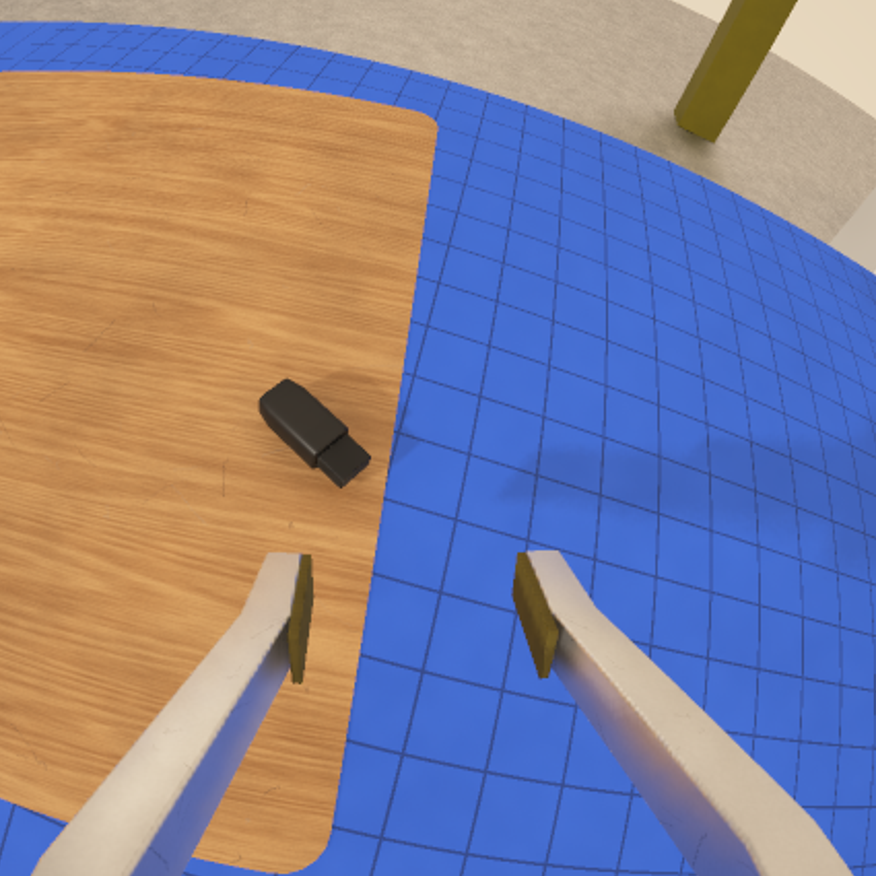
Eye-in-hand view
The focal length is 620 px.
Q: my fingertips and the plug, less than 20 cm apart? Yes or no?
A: Yes.
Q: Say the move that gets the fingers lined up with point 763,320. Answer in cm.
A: Right by 20.2 cm; up by 4.0 cm.
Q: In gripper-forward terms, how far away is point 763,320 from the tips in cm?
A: 16.8 cm.
